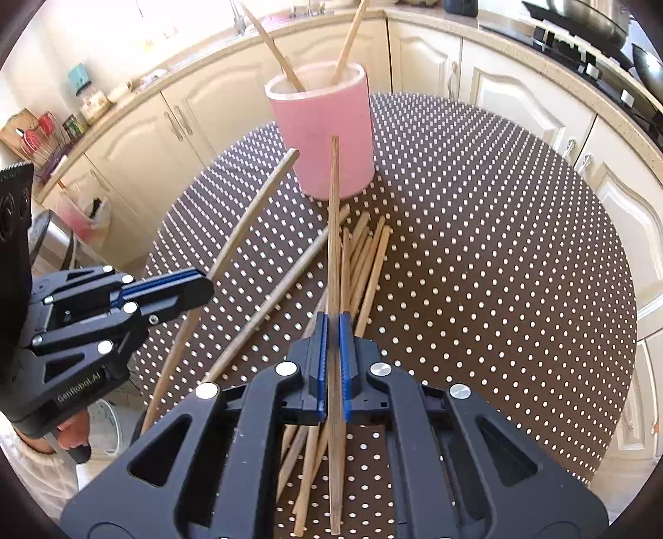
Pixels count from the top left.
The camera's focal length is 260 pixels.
### The spot at (429, 287) is how far from the camera?
A. 8.8 cm
B. 4.5 cm
C. 2.2 cm
D. 17.5 cm
D

### What is the depth value of the spot at (284, 97)?
A. 10.4 cm
B. 15.5 cm
C. 23.1 cm
B

### does the spot at (235, 307) sit further than 40 cm away from the lens
A. Yes
B. No
B

